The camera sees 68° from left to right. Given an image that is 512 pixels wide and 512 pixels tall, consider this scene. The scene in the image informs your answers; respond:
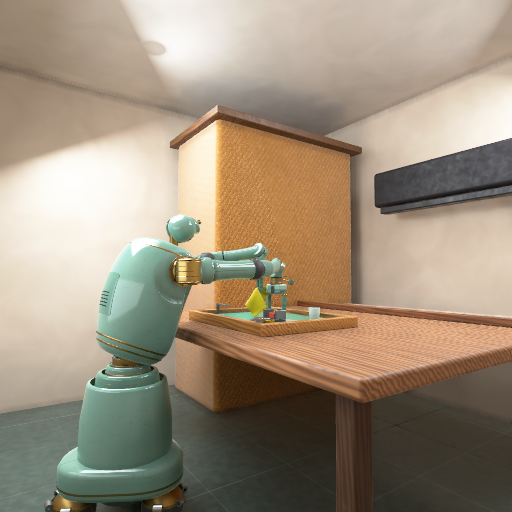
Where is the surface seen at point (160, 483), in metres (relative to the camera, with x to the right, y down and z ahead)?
(-0.346, 0.825, 1.363)

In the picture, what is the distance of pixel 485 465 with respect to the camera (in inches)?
75.29

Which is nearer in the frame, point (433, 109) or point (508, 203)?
point (508, 203)

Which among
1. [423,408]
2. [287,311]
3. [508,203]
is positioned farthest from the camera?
[423,408]

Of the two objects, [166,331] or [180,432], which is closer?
[166,331]

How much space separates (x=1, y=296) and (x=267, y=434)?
2.048 m

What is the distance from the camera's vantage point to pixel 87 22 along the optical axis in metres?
2.220

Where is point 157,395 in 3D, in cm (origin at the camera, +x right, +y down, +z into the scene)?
(-38.3, 54.3, 146.2)

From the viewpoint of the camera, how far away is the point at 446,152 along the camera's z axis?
2.881m

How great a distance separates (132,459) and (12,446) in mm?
1218

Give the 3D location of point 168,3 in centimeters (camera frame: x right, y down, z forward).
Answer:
(-48.0, -138.6, 206.2)

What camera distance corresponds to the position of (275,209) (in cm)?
293.5

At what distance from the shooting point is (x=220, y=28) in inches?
89.31

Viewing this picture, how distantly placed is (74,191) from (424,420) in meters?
3.030

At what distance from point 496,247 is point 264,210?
163.5 cm

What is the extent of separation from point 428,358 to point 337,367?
31.1 centimetres

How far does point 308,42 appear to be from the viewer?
240.0 centimetres

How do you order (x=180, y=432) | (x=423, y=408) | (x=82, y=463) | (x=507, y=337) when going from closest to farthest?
(x=82, y=463), (x=507, y=337), (x=180, y=432), (x=423, y=408)

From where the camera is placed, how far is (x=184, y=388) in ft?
9.815

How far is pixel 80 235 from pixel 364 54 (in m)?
2.452

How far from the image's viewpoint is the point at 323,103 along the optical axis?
3.245m

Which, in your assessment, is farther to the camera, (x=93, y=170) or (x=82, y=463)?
(x=93, y=170)

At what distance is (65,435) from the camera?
2249 millimetres
